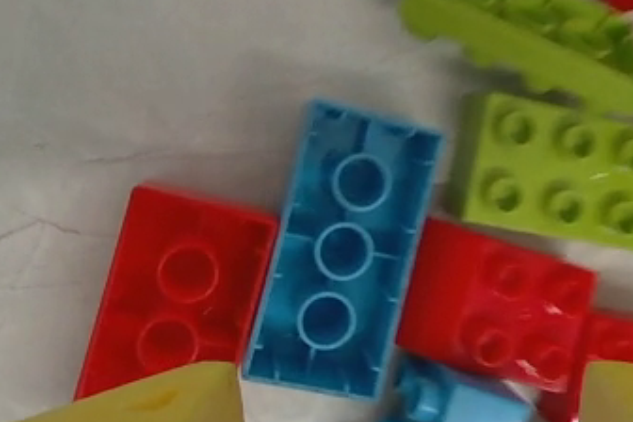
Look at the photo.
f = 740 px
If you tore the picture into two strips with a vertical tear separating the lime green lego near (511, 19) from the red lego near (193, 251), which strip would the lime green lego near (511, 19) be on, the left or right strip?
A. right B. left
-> A. right
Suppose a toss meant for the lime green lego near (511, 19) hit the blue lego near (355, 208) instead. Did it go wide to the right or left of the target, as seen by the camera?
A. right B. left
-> B. left
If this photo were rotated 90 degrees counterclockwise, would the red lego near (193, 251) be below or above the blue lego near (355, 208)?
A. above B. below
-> B. below
